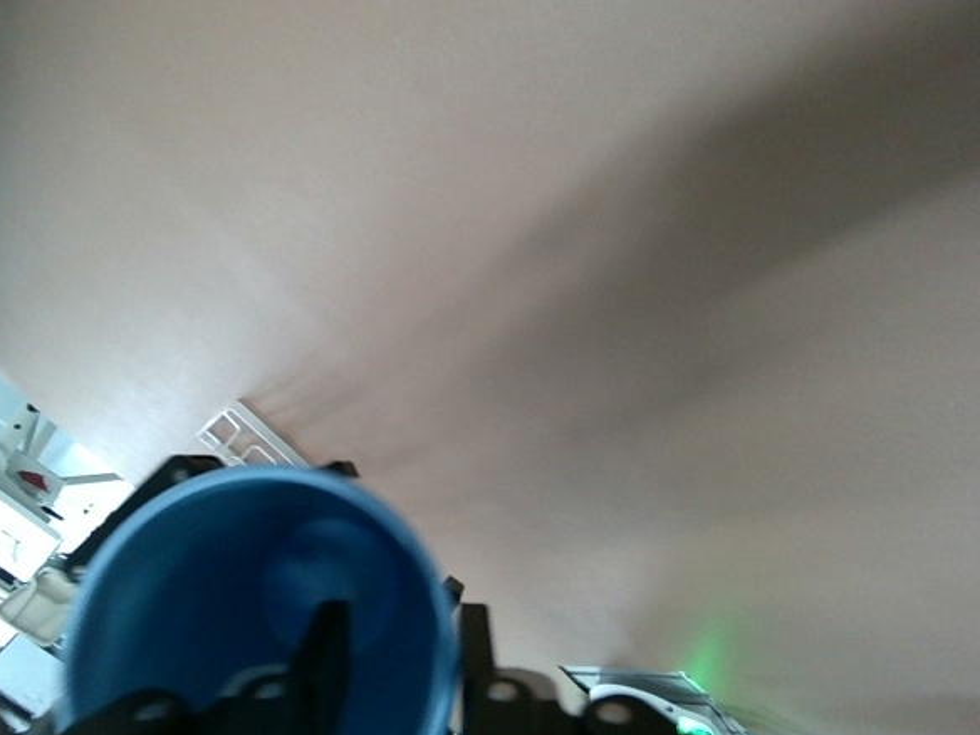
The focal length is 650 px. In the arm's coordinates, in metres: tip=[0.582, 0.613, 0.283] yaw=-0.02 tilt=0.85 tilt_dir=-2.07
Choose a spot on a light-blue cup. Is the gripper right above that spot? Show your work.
Light-blue cup: at (205, 588)
Where the gripper would land: (422, 610)
Error right in the image ≈ -0.062 m
Error up in the image ≈ -0.013 m, after correcting for the viewing angle (in raw pixels, the point is above the landing spot)
Image right, in the arm's axes = (cos(yaw), sin(yaw)) = (cos(-0.02), sin(-0.02)) = (1.000, -0.020)
Image up, in the arm's axes = (-sin(yaw), cos(yaw)) = (0.020, 1.000)
Move = error right × image right + error up × image up = -0.062 × (1.000, -0.020) + (-0.013) × (0.020, 1.000) = (-0.062, -0.012) m
Goal = tip + move = (0.582, 0.613) + (-0.062, -0.012) = (0.520, 0.601) m
Distance to move = √((-0.062)² + (-0.012)²) = 0.063 m
Lined up (within 0.02 m)? 0.063 ≥ 0.02, so no
